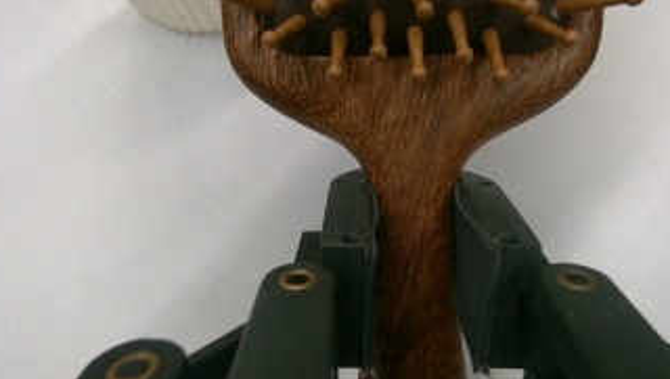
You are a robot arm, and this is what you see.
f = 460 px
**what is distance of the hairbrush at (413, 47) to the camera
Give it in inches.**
roughly 3.1 in

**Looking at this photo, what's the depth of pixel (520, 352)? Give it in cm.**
roughly 7.3 cm

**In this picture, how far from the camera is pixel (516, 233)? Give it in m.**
roughly 0.073 m

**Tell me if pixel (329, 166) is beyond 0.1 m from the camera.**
yes

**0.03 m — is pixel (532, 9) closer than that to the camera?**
no

